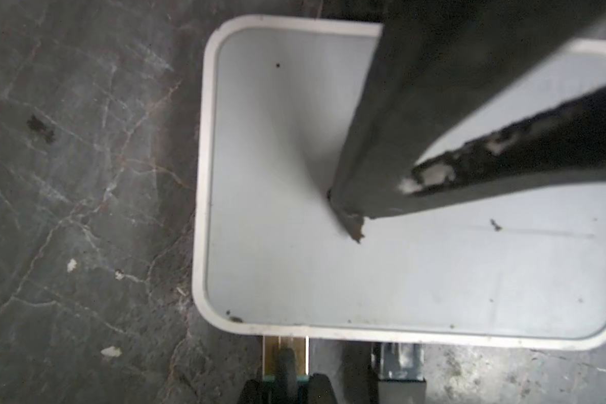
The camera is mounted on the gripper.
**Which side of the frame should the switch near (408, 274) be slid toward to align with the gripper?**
Left

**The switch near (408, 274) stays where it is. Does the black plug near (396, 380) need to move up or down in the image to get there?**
Up

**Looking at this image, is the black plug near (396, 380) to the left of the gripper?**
No

